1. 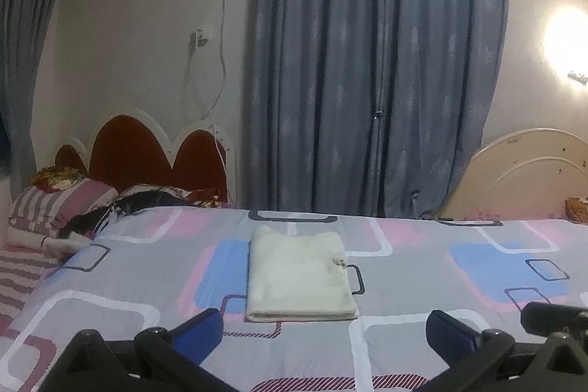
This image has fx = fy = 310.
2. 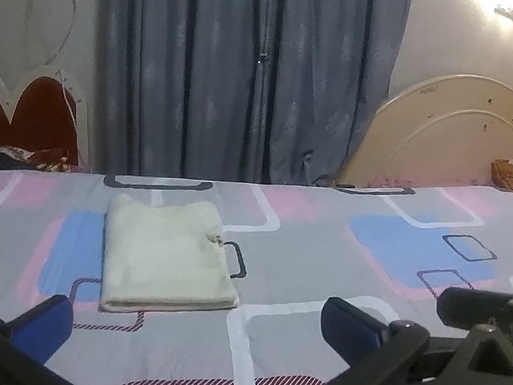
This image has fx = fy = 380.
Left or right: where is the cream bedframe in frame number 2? right
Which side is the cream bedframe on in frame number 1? right
